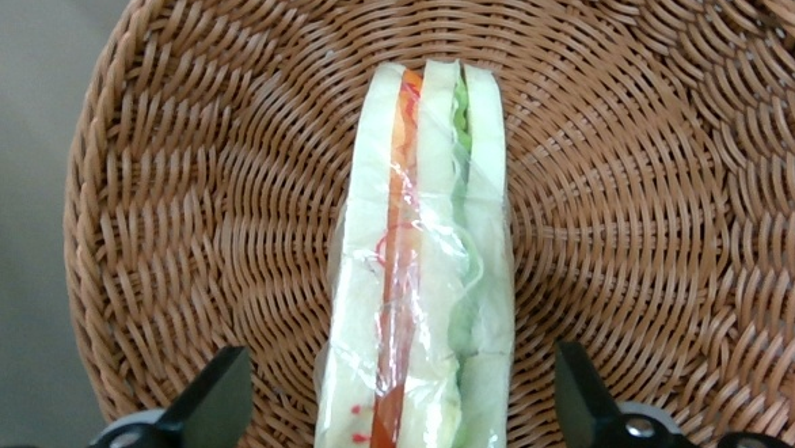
For the gripper to line itself up with the reddish-brown woven basket at x=651, y=167, does it need to move left or right? Right
In the wrist camera image, does the reddish-brown woven basket at x=651, y=167 need to be moved right or left to be at the sandwich? Left
The sandwich remains still. In the picture, must the reddish-brown woven basket at x=651, y=167 travel down or up to get to it? Down
Will moving the gripper forward by 2 cm overshoot the reddish-brown woven basket at x=651, y=167 at the fingertips? Yes or no? No
